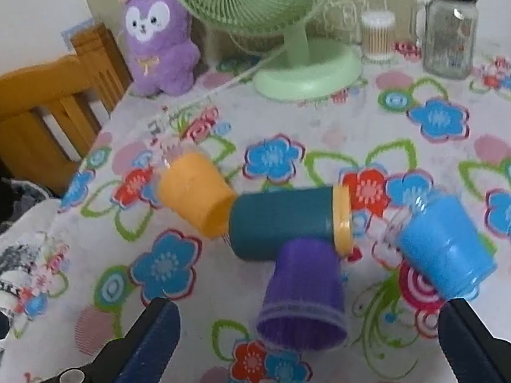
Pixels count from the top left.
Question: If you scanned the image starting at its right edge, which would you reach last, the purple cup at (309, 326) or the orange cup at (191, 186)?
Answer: The orange cup

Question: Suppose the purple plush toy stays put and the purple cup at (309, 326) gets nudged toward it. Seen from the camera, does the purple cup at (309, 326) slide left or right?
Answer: Left

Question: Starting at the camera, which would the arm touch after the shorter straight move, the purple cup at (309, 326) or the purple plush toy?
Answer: The purple cup

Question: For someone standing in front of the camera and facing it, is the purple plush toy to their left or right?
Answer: Right

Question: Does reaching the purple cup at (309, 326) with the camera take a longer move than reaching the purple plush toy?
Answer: No

